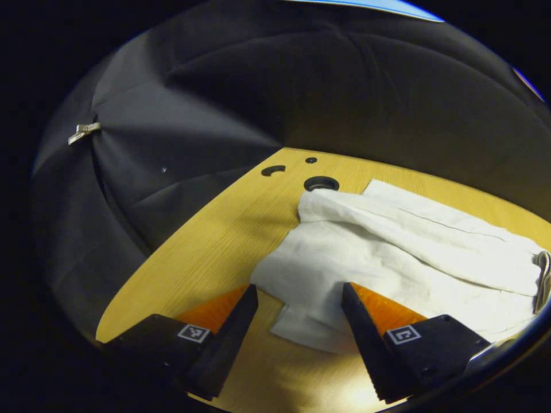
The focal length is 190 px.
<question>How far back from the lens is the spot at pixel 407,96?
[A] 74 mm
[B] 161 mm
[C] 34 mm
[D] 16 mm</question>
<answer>[B] 161 mm</answer>
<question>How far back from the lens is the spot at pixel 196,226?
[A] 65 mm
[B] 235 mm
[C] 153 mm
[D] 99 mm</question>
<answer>[B] 235 mm</answer>
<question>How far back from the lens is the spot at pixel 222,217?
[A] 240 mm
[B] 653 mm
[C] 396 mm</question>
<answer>[A] 240 mm</answer>
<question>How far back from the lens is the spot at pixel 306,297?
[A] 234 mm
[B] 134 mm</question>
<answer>[B] 134 mm</answer>
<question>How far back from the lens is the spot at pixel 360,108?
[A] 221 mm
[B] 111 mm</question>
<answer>[A] 221 mm</answer>
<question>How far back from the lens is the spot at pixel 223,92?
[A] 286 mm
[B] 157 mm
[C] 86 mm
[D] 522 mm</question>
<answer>[A] 286 mm</answer>
